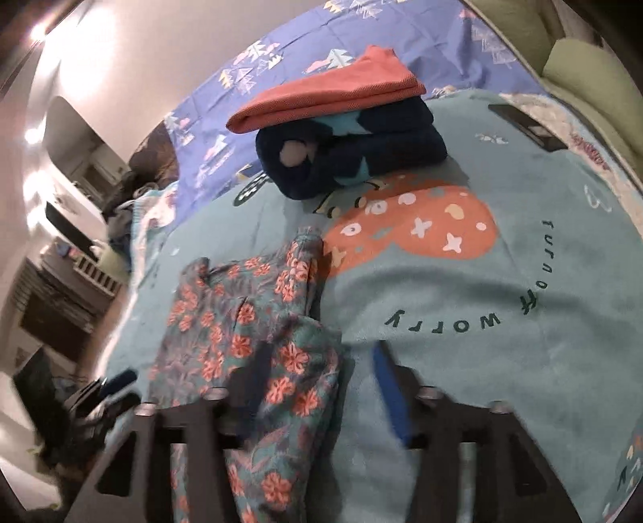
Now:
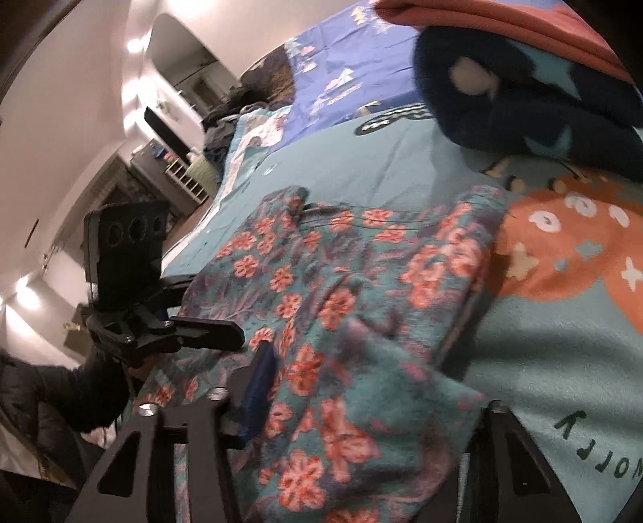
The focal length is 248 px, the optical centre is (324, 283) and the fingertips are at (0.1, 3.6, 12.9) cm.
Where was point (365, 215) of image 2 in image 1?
[246, 264]
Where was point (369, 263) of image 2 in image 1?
[255, 289]
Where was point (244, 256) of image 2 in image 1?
[183, 316]
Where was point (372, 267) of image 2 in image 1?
[257, 291]
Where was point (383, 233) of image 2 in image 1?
[258, 271]
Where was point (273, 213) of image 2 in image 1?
[190, 281]
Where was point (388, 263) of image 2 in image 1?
[265, 286]
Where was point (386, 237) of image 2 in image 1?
[260, 273]
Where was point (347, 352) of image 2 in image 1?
[260, 331]
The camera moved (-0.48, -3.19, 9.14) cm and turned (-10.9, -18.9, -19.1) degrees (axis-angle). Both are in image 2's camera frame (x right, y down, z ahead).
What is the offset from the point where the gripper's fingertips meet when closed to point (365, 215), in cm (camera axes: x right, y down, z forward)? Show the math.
In image 1: (246, 264)
Lens distortion: too large to triangulate
Depth ≈ 14.7 cm
Right of the camera = (x - centre x) × depth / focal length = (365 - 324) × 14.7 / 248 = 2.4 cm
Down from the camera = (y - centre y) × depth / focal length = (215 - 283) × 14.7 / 248 = -4.0 cm
From the fingertips = (right, down, depth) - fingertips = (2.4, -4.0, 14.7) - (0.1, 3.6, 12.9) = (2.3, -7.6, 1.8) cm
Would the fingertips close on that exact spot? no
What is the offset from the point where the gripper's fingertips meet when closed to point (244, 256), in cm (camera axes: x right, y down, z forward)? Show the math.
In image 1: (183, 316)
Lens distortion: too large to triangulate
Depth ≈ 17.6 cm
Right of the camera ≈ -5.9 cm
Down from the camera ≈ -2.0 cm
From the fingertips = (right, down, depth) - fingertips = (-5.9, -2.0, 17.6) - (0.1, 3.6, 12.9) = (-6.0, -5.6, 4.7) cm
Would the fingertips close on that exact spot? no
